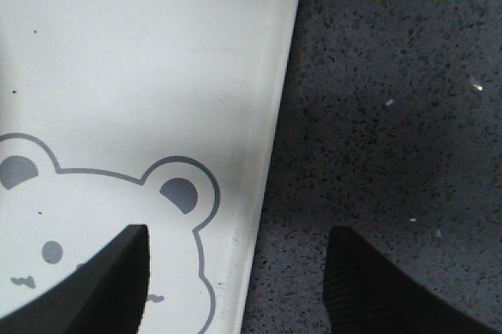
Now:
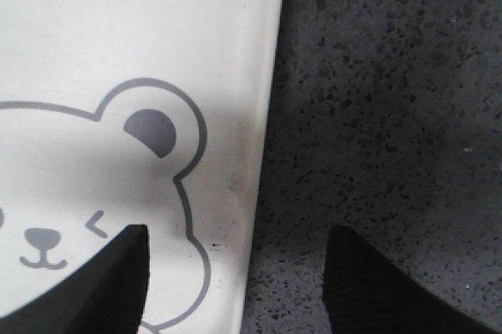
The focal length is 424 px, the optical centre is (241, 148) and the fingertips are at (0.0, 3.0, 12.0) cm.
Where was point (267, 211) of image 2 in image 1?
[261, 259]
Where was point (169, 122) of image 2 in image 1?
[193, 188]
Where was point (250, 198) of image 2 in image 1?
[250, 245]
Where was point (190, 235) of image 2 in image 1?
[202, 275]
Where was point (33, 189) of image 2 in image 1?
[88, 233]
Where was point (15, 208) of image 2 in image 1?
[72, 247]
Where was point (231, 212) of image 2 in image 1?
[234, 258]
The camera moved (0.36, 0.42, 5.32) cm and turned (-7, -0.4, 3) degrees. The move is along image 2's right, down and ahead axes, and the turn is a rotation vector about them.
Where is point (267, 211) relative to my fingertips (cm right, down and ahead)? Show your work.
Same point in image 1: (261, 259)
Lens distortion: small
With the camera's turn undone = (261, 259) rotated by (7, 0.4, -3) degrees = (268, 204)
Disparity in y = 204 - 211 = -7 px, too small to triangulate
Depth by eye ≈ 15.0 cm
Right of the camera = (x - centre x) × depth / focal length = (267 - 241) × 15.0 / 424 = 0.9 cm
Down from the camera = (y - centre y) × depth / focal length = (211 - 148) × 15.0 / 424 = 2.2 cm
Offset = (right, down, depth) - fingertips = (0.9, 2.2, 15.0) - (0.0, 3.0, 12.0) = (0.9, -0.8, 3.0) cm
Between the fingers? no
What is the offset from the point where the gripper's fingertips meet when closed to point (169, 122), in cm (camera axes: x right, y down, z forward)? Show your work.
Same point in image 1: (193, 188)
Lens distortion: small
With the camera's turn undone = (193, 188) rotated by (7, 0.4, -3) degrees = (197, 138)
Disparity in x = 197 - 169 = 28 px
Pixels from centre = 197 - 241 = -44 px
Depth = (focal length × move right - pixels from centre × move ahead) / disparity = (424 × 0.36 - (-44) × 5.32) / 28 = (152.64 - (-234.08)) / 28 = 386.72 / 28 = 13.8 cm
Right of the camera = (x - centre x) × depth / focal length = (169 - 241) × 13.8 / 424 = -2.3 cm
Down from the camera = (y - centre y) × depth / focal length = (122 - 148) × 13.8 / 424 = -0.8 cm
Offset = (right, down, depth) - fingertips = (-2.3, -0.8, 13.8) - (0.0, 3.0, 12.0) = (-2.3, -3.8, 1.8) cm
Between the fingers? no
